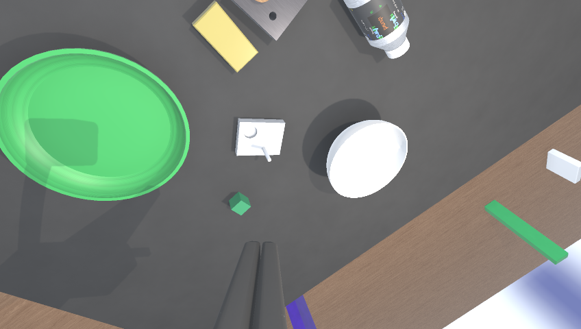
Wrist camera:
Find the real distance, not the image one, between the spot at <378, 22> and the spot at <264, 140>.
roughly 0.206 meters

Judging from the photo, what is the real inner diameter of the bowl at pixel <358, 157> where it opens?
roughly 0.130 meters

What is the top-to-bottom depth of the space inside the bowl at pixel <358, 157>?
roughly 0.056 meters

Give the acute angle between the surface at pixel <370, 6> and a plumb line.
roughly 57°

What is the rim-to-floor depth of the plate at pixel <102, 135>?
roughly 0.021 meters

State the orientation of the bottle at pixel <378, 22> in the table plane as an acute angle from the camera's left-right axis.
roughly 49°

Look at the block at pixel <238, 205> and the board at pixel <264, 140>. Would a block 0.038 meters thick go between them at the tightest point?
yes

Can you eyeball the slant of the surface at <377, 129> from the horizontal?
roughly 46°

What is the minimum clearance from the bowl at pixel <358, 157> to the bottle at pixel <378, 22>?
roughly 0.084 meters

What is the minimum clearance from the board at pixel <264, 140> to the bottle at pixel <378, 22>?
roughly 0.151 meters

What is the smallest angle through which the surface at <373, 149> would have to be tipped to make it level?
roughly 42°

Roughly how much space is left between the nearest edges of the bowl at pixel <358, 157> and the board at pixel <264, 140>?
roughly 0.072 meters

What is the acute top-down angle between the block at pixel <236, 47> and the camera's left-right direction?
roughly 52°

